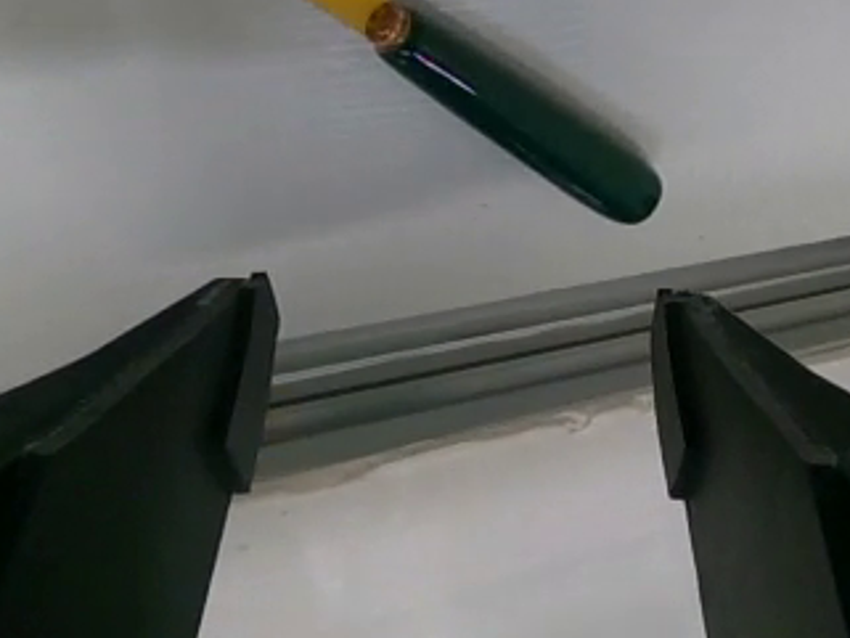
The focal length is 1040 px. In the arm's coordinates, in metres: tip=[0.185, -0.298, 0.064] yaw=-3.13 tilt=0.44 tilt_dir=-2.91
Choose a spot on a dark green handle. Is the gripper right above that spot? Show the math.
Dark green handle: at (493, 96)
Where the gripper would land: (341, 94)
Gap right in the picture ≈ 0.026 m
Gap up in the picture ≈ -0.003 m
Picture right, in the arm's axes = (cos(yaw), sin(yaw)) = (cos(-3.13), sin(-3.13)) = (-1.000, -0.012)
Picture up, in the arm's axes = (-sin(yaw), cos(yaw)) = (0.012, -1.000)
Move = gap right × picture right + gap up × picture up = 0.026 × (-1.000, -0.012) + (-0.003) × (0.012, -1.000) = (-0.026, 0.003) m
New position = tip + move = (0.185, -0.298) + (-0.026, 0.003) = (0.159, -0.295) m
Distance to move = √((-0.026)² + 0.003²) = 0.026 m
Lined up (within 0.02 m)? 0.026 ≥ 0.02, so no
